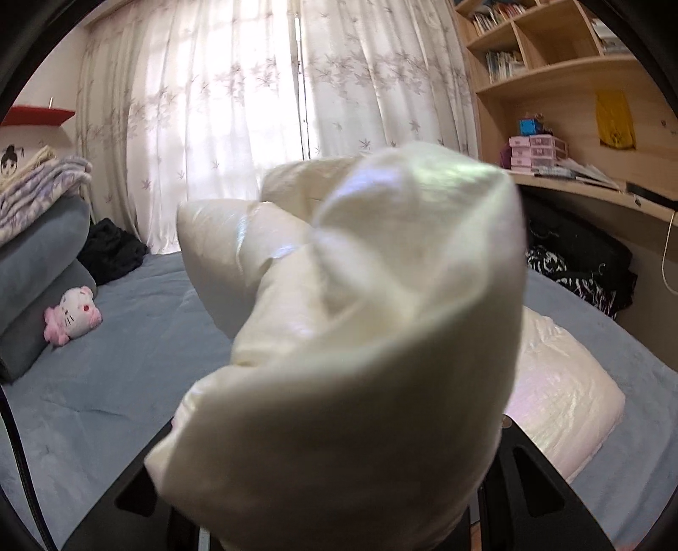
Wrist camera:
is the camera less than 65 centimeters away from point 379,84
Return JSON.

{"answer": false}

Checking: how far is point 141,414 from my camera right now in cm? Return JSON.

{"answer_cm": 26.5}

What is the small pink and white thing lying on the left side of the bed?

It is a plush toy.

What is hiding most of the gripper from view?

Shiny cream-white fabric

What's the camera depth reading for the curtains seen at 254,106 in cm? Return JSON.

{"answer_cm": 101.3}

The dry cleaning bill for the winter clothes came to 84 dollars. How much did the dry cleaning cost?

84 dollars

Which sits in front relative to the camera, the blue bed seen at 126,381 or point 427,97? Return JSON.

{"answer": "blue bed seen at 126,381"}

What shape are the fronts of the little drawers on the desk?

Rectangular

